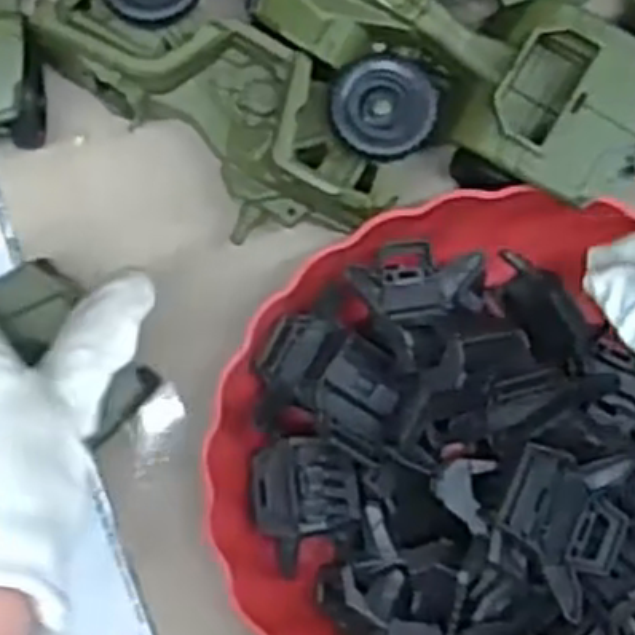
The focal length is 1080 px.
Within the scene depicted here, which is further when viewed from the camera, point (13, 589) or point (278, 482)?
point (278, 482)

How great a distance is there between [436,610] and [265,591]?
0.07 metres

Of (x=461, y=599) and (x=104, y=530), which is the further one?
(x=104, y=530)

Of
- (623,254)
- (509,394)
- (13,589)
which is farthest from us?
(509,394)

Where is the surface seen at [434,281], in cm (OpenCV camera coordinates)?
(5.1, -1.6, 47.8)

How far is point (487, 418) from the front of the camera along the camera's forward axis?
0.48 meters

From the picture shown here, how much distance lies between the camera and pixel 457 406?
0.47 m

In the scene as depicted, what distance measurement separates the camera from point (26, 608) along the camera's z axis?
0.35 meters

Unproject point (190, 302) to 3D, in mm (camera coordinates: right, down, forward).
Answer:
(-60, -7, 512)

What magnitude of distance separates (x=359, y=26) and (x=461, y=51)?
0.04 m

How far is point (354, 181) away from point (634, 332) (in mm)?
129

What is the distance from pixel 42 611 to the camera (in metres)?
0.35

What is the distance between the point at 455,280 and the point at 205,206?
122 millimetres

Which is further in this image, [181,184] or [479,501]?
[181,184]

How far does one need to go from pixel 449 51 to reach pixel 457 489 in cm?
18.4

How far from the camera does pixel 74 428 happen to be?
1.294ft

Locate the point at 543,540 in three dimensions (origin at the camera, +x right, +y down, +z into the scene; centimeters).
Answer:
(9.0, 8.9, 45.3)

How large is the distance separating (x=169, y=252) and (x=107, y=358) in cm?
11.3

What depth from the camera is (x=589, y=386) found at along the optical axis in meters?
0.47

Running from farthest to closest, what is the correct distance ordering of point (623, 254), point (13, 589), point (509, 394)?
point (509, 394) → point (623, 254) → point (13, 589)

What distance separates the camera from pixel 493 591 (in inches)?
17.75

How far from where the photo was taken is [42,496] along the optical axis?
36.2cm

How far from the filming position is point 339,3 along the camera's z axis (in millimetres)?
453
